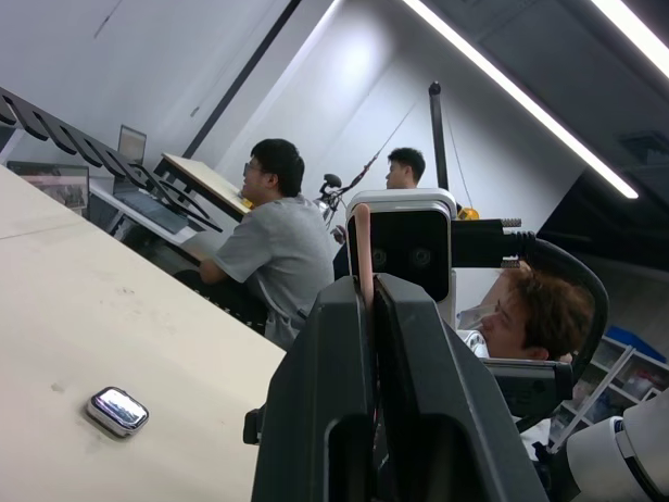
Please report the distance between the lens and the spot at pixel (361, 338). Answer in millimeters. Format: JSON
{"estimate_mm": 67}

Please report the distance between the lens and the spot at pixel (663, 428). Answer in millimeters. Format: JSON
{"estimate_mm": 244}

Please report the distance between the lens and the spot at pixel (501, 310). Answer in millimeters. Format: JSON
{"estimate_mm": 842}

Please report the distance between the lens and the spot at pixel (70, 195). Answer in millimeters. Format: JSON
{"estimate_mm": 874}

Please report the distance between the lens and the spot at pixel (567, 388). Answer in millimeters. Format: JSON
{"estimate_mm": 151}

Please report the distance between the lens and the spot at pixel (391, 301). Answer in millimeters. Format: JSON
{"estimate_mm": 78}

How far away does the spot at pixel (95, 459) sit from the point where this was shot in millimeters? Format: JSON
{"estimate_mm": 244}

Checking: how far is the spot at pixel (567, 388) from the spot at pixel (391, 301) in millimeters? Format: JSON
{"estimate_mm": 110}

